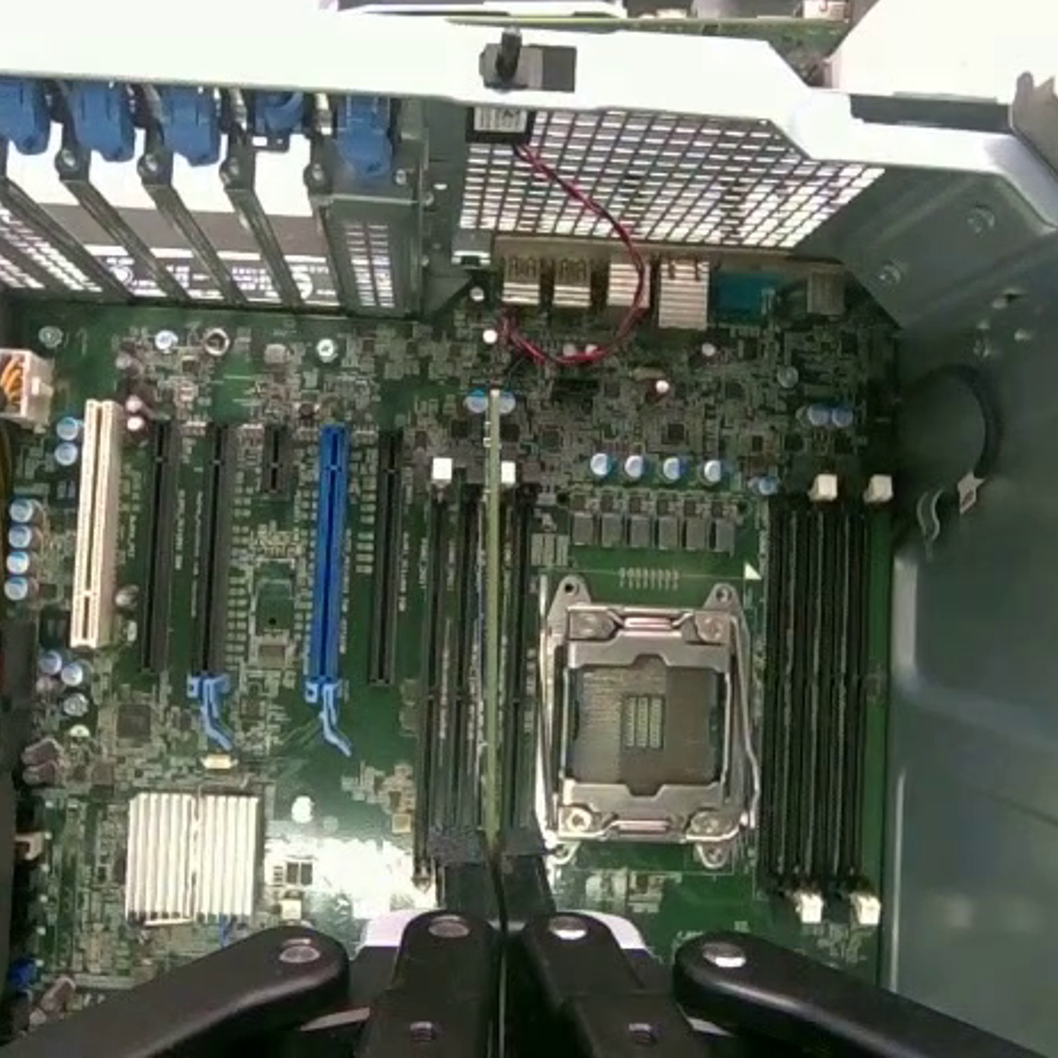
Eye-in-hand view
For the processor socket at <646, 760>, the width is 73 millimeters.
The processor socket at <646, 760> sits 323 millimeters from the camera.
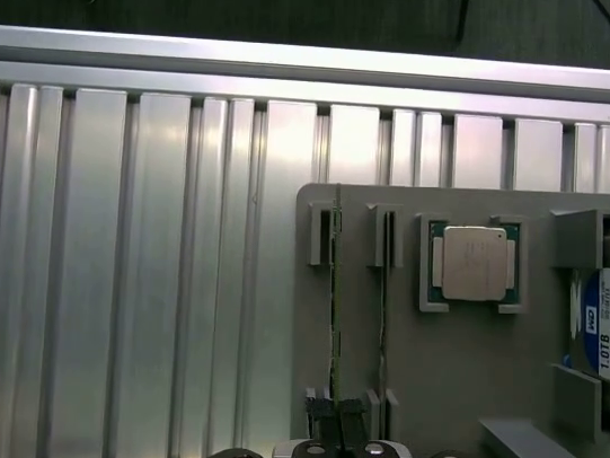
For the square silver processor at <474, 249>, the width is 38 millimeters.
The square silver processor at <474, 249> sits 258 millimeters from the camera.
